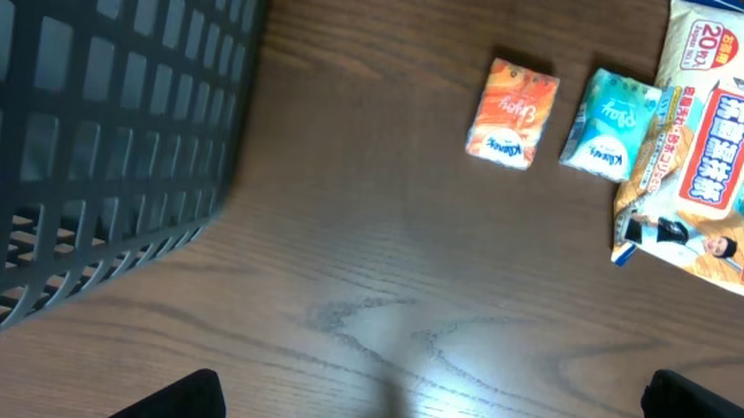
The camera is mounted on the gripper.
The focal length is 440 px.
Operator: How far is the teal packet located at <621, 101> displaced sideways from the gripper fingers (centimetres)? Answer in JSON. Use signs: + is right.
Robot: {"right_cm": 14.3}
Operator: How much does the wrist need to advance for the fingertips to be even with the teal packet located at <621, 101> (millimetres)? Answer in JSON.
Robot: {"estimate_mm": 268}
